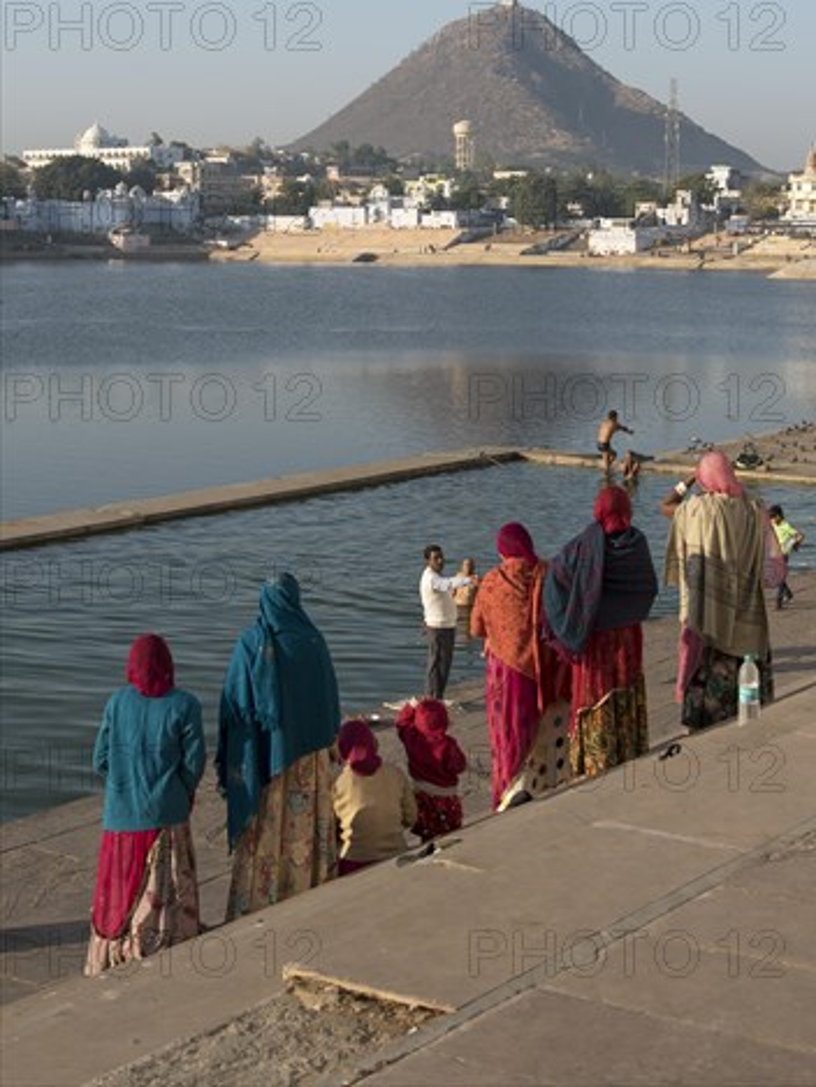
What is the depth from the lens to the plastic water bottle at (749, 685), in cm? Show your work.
Opposite edges: (748, 655), (748, 721)
Real size parallel to the image plane ≈ 26.7 cm
Size in pixels = 721 − 655 = 66 px
Focal length ≈ 2020 px
Distance from the camera = focal length × real size ÷ size in pixels = 2020 × 26.7 ÷ 66 = 817.2 cm
